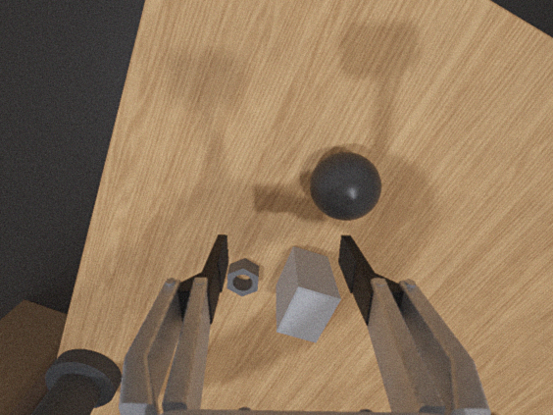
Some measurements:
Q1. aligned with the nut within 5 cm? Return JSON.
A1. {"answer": false}

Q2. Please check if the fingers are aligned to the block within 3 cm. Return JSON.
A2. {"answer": false}

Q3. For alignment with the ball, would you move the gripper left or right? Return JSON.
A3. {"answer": "right"}

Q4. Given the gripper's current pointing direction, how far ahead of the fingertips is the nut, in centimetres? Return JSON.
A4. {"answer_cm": 7.0}

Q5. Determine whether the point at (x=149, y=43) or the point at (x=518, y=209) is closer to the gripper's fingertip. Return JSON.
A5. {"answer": "point at (x=149, y=43)"}

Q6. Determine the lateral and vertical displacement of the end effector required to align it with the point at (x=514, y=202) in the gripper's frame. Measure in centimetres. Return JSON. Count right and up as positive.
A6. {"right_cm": 22.2, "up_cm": 0.3}

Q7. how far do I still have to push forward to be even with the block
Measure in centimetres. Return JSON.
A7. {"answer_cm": 1.7}

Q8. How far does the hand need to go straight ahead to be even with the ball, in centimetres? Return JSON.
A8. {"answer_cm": 2.1}

